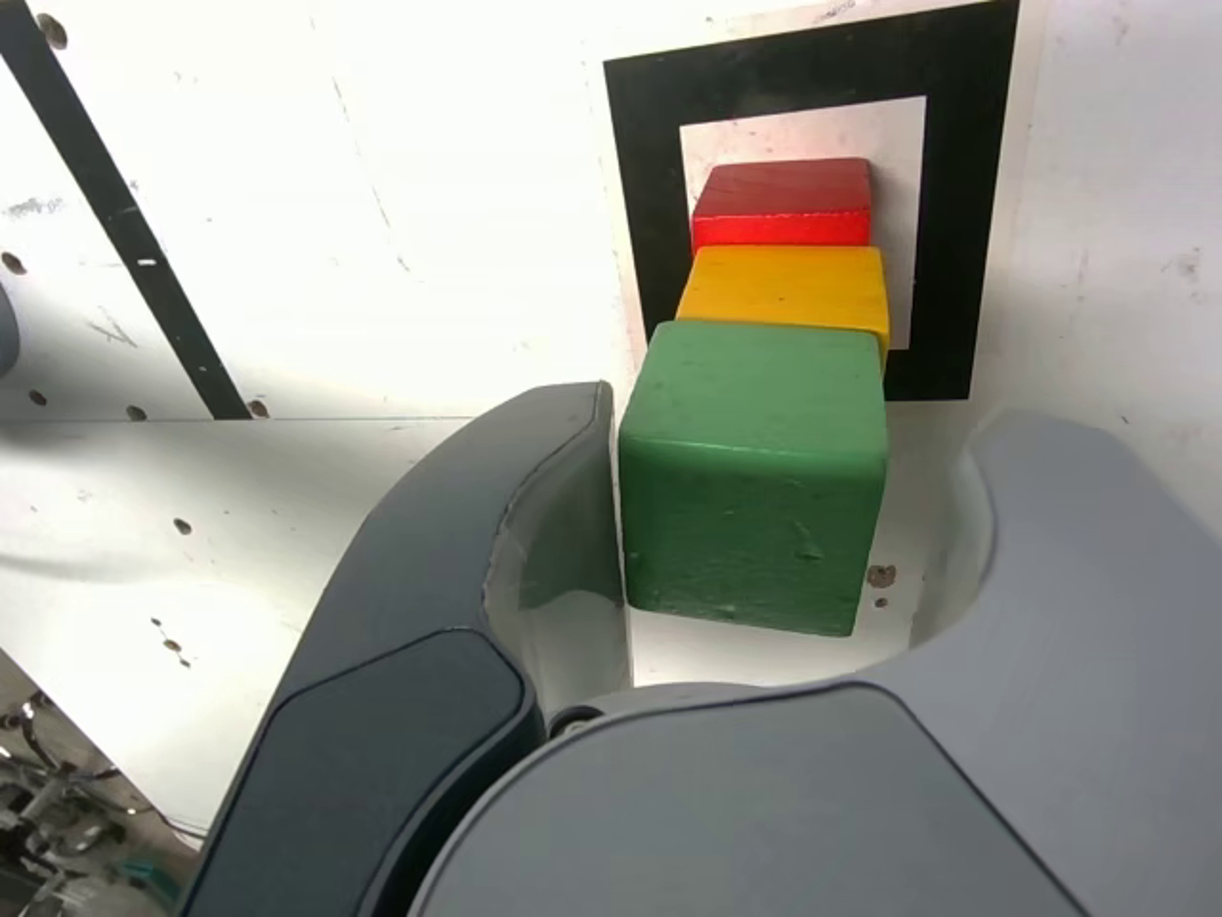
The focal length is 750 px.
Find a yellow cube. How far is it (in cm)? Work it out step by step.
Location: (783, 291)
Endpoints: (692, 268), (887, 303)
Span in pixels = √((887 − 692)² + (303 − 268)²) = 198 px
True span ≈ 4.3 cm
Distance = focal length × true span / span in pixels = 750 × 4.3 / 198 = 16.3 cm
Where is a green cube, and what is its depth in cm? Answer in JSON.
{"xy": [753, 478], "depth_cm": 10.6}
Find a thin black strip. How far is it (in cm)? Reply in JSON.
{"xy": [113, 213], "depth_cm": 25.8}
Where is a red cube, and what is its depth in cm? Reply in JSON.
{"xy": [783, 201], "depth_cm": 17.4}
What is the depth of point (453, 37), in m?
0.198
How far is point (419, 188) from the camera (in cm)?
22.7
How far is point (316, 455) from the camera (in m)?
0.309
